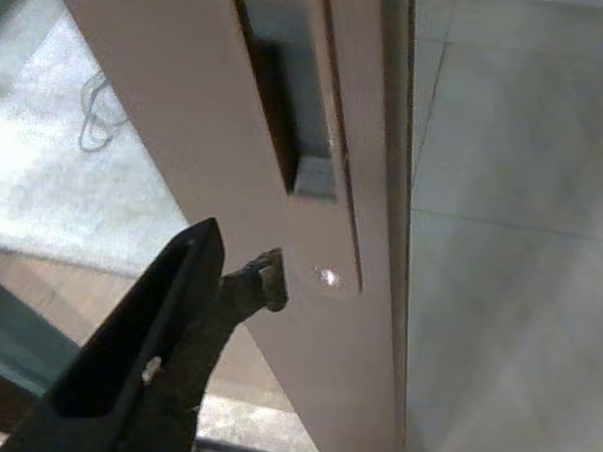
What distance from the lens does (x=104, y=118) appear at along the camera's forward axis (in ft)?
5.561

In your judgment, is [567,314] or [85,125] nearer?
[567,314]

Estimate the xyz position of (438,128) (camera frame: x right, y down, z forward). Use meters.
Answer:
(0.357, -0.252, 1.490)

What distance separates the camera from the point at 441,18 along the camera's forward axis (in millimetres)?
1654

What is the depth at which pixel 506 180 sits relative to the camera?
54.68 inches

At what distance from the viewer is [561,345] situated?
1.182 metres

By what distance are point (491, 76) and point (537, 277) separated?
23.21 inches

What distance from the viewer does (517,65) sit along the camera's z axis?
154.3 centimetres

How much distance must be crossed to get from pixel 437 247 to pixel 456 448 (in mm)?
450

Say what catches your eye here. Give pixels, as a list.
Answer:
- glass balcony door [303,186]

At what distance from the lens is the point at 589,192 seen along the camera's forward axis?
1.335 metres

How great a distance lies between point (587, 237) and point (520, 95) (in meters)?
0.438

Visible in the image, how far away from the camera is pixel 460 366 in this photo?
1.202m

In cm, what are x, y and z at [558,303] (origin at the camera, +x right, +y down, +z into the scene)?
(56.7, 17.0, 122.4)

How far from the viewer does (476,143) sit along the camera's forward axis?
145.0cm

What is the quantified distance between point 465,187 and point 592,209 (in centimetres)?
30.6

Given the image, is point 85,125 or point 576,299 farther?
point 85,125
